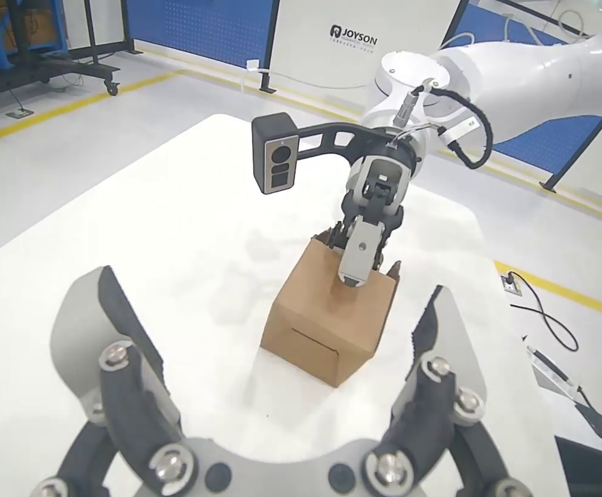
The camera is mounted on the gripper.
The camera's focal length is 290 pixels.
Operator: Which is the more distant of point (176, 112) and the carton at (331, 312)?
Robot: point (176, 112)
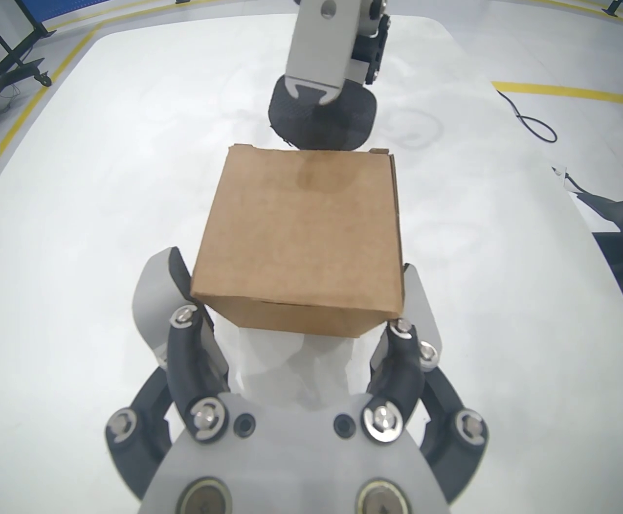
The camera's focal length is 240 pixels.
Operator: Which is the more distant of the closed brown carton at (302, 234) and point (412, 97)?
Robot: point (412, 97)
